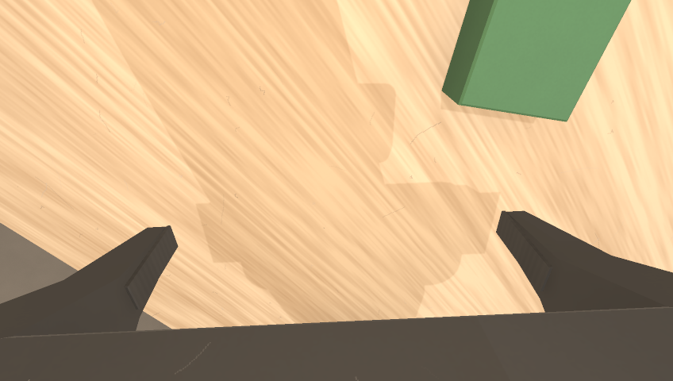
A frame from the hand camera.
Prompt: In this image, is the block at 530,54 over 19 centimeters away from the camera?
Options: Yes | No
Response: No

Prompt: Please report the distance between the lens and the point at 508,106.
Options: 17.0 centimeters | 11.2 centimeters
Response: 11.2 centimeters

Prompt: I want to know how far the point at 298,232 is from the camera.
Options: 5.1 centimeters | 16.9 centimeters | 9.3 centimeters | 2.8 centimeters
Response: 16.9 centimeters

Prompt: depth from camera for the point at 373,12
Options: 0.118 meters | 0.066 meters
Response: 0.118 meters

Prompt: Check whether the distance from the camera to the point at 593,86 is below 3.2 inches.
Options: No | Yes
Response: No

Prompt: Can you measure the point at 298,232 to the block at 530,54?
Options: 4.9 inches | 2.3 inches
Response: 4.9 inches

